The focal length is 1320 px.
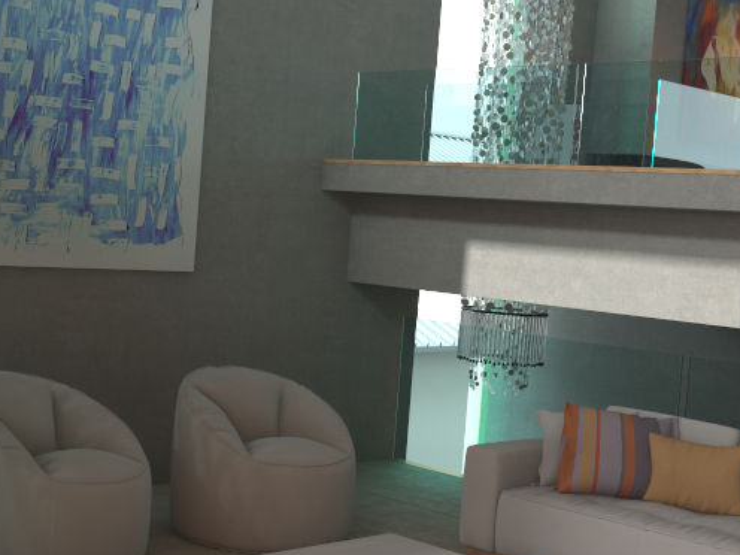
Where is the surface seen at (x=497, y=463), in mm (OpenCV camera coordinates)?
(590, 863, 6178)

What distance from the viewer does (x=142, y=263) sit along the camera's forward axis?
23.9 feet

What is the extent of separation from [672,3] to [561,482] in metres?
5.17

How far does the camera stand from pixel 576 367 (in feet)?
26.0

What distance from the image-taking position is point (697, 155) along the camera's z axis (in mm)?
6754

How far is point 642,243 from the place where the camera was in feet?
23.2

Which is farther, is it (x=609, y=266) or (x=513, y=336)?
(x=513, y=336)

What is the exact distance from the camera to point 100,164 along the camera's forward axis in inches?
277

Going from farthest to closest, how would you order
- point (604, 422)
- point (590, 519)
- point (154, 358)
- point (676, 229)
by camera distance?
point (154, 358), point (676, 229), point (604, 422), point (590, 519)

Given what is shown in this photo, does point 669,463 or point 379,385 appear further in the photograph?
point 379,385

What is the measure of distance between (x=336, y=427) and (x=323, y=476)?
48cm

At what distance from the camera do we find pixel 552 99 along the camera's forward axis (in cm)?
737

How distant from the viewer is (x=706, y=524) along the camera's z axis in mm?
5778

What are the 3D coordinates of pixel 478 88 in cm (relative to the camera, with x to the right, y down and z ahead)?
(63, -110, 772)

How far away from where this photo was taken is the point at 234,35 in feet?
25.2

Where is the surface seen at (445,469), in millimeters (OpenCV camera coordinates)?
(486, 1244, 8608)

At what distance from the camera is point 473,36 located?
9457mm

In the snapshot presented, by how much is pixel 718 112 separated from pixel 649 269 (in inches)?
35.2

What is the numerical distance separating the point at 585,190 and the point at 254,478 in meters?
2.32

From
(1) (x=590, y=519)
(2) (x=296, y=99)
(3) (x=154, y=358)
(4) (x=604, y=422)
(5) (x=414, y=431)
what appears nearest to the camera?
(1) (x=590, y=519)

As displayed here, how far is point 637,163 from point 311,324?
2402 mm

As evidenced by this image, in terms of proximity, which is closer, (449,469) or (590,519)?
(590,519)

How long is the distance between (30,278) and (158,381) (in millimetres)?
1061
